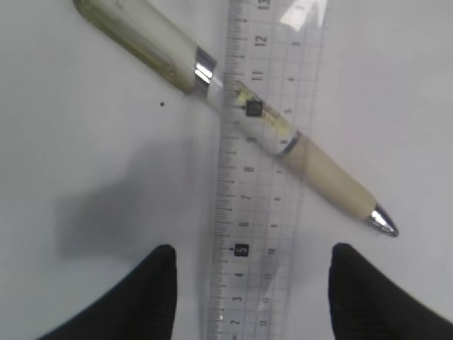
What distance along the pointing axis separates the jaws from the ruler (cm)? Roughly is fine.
roughly 3 cm

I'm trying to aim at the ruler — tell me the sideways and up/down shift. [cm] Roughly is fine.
right: 1 cm; up: 7 cm

